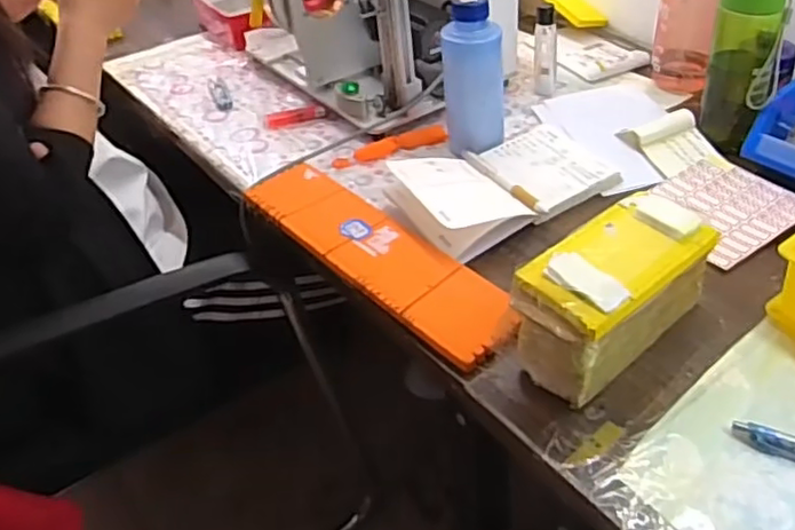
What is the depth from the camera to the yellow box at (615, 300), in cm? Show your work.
Opposite edges: (520, 367), (691, 212)
Actual span across the line of sight ≈ 18.1 cm
Apparent span = √((691 - 520)² + (367 - 212)²) = 231 px
Focal length ≈ 700 px
Distance = focal length × actual span / apparent span = 700 × 18.1 / 231 = 54.8 cm
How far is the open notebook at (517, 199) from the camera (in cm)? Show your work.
Opposite edges: (406, 219), (616, 170)
Actual span across the line of sight ≈ 22.7 cm
Apparent span = √((616 - 406)² + (219 - 170)²) = 216 px
Distance = focal length × actual span / apparent span = 700 × 22.7 / 216 = 73.6 cm
